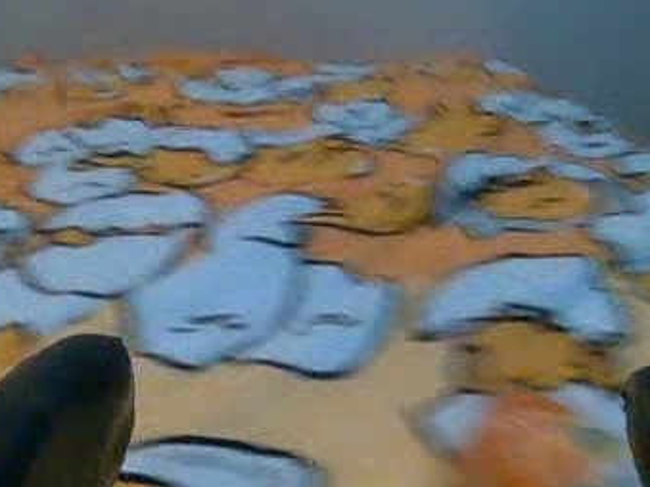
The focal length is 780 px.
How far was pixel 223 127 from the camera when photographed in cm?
90.1

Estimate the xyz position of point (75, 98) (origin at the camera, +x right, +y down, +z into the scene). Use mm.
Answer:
(-324, -187, 1028)

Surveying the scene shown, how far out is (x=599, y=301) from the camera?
48.7 cm

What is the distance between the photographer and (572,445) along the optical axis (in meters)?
0.305

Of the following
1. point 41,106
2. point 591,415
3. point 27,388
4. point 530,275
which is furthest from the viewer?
point 41,106

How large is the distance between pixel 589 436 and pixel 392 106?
69.0 centimetres

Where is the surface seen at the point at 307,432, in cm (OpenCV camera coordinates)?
(-0.9, 9.3, 37.9)

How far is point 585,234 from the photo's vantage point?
1.890 ft

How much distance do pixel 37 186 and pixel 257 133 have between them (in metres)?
0.249

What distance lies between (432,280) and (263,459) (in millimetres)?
201

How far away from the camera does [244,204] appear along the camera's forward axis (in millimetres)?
666

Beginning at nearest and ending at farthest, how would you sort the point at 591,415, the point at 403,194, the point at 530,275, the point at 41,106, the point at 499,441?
the point at 499,441 → the point at 591,415 → the point at 530,275 → the point at 403,194 → the point at 41,106

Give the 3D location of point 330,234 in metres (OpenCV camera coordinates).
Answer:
(0.004, -0.006, 0.590)

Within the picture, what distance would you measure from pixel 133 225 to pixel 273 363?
0.256m

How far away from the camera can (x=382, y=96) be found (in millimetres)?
997

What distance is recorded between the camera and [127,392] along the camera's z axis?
0.102 meters

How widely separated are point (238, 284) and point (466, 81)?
2.090 feet

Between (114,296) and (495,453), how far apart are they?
297mm

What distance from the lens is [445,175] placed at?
0.710 m

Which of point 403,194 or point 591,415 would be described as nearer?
point 591,415

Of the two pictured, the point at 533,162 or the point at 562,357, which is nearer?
the point at 562,357

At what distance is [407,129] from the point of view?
34.05 inches

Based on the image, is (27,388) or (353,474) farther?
(353,474)
